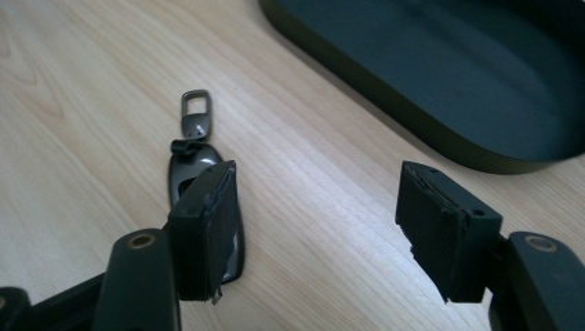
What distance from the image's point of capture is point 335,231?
7.67 inches

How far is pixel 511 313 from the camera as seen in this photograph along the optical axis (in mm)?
62

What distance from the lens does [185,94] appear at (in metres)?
0.22

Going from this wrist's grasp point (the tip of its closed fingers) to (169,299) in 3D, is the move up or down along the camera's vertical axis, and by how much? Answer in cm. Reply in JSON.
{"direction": "down", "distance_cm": 1.6}

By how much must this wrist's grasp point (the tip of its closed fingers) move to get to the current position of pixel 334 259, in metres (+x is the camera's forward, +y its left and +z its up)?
(0.076, -0.018, -0.053)

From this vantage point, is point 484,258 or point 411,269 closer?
point 484,258

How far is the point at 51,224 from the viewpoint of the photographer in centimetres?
19.7

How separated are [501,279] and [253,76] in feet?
0.68

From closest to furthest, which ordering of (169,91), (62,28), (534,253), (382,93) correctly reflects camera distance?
(534,253)
(382,93)
(169,91)
(62,28)

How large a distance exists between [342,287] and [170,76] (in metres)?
0.20

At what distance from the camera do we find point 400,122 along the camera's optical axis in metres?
0.22

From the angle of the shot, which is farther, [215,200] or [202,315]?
[202,315]

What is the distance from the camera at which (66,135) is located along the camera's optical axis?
21.8 cm

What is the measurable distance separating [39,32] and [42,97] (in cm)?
6.5

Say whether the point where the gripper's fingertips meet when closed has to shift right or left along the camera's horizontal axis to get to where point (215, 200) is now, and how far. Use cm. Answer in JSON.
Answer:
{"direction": "left", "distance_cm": 2.8}

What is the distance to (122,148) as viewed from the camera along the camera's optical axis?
0.703 feet

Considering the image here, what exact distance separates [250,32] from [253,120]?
3.21 inches

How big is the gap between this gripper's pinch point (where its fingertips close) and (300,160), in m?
0.10

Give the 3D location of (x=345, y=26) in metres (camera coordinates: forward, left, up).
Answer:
(0.249, -0.045, 0.115)

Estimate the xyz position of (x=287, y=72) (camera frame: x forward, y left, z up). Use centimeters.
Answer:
(23.4, 0.3, 7.3)

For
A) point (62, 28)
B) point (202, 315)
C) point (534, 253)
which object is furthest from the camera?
point (62, 28)

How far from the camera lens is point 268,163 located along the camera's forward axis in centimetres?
21.0

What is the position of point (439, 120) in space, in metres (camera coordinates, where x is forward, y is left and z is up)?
(0.189, -0.093, 0.028)

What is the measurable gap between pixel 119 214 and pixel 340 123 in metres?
0.16

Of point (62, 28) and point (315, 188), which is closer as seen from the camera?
point (315, 188)

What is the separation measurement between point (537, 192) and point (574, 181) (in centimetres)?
2.8

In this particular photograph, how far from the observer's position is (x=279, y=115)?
0.22m
